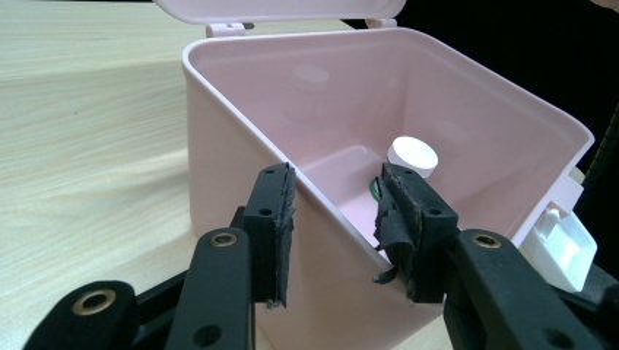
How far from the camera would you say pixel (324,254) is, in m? 0.098 m
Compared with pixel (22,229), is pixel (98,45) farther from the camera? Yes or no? Yes
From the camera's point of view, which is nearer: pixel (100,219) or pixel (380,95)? Pixel (100,219)
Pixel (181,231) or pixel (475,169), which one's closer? Pixel (181,231)
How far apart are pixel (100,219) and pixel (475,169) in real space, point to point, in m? 0.291 m
